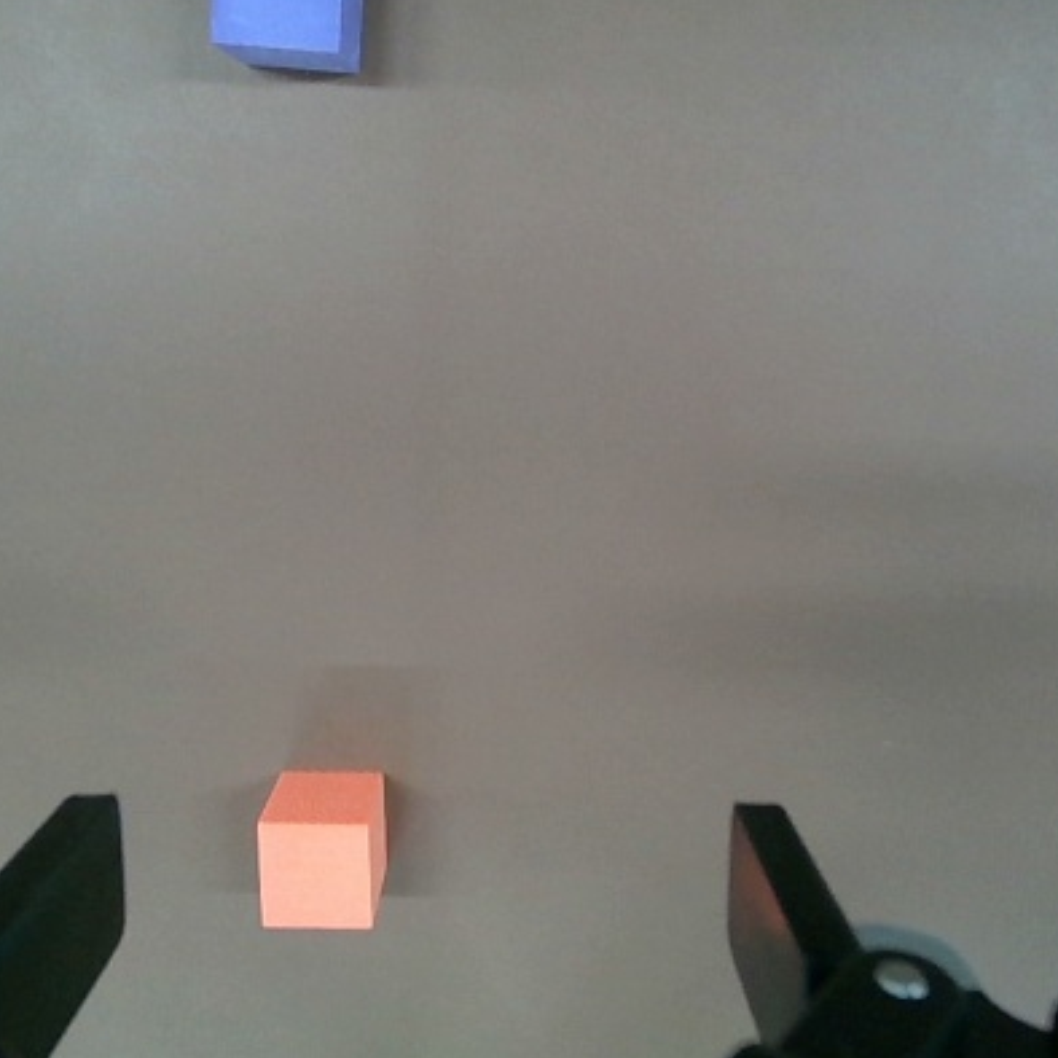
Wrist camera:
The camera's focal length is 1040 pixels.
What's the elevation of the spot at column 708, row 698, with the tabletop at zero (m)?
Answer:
Its height is 0.000 meters.
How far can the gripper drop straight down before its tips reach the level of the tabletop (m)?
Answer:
I'd estimate 0.408 meters.
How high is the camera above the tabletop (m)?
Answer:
It's 0.557 meters up.
